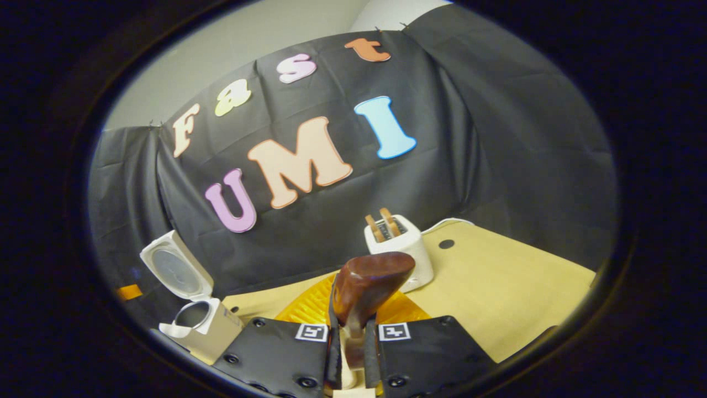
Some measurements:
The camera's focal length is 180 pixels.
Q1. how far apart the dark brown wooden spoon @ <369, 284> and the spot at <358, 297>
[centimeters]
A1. roughly 1.0 centimeters

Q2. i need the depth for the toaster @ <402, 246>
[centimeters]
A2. Depth: 34.9 centimeters.

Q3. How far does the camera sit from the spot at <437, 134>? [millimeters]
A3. 661 millimeters from the camera.

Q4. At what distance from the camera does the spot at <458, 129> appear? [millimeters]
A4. I'd say 661 millimeters.

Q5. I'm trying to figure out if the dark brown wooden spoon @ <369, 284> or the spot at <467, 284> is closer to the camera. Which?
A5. It's the dark brown wooden spoon @ <369, 284>.

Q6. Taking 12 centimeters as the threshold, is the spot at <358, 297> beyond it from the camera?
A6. no

